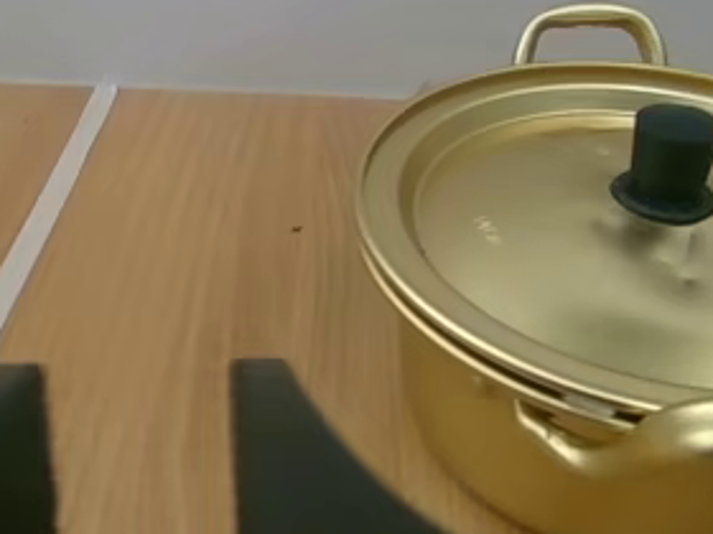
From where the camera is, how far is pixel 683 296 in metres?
0.254

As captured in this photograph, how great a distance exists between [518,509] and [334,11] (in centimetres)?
27.1

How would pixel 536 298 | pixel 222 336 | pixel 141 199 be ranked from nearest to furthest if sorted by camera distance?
1. pixel 536 298
2. pixel 222 336
3. pixel 141 199

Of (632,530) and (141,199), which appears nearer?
(632,530)

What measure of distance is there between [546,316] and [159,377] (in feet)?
0.453

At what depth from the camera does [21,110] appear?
1.560 ft

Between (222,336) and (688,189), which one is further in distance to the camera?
(222,336)

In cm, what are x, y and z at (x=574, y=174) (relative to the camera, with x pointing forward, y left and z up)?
(29.8, -6.3, 2.8)

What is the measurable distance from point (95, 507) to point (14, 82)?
0.955 feet

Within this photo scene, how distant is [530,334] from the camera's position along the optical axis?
9.68 inches

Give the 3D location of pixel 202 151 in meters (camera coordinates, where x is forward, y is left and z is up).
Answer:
(0.449, 0.071, 0.053)

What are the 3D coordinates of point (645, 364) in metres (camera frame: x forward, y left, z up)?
(0.238, -0.066, -0.022)

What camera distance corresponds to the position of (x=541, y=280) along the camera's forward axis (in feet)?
0.852

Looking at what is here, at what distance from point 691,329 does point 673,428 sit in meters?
0.049

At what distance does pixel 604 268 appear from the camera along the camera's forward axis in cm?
26.1

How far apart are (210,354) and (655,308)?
0.499 ft

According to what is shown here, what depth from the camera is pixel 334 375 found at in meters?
0.334

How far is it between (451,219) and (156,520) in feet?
0.388

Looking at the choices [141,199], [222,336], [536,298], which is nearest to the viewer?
[536,298]

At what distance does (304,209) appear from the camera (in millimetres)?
415

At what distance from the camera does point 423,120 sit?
1.054 ft

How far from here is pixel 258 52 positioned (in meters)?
0.481

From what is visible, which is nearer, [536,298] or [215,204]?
[536,298]
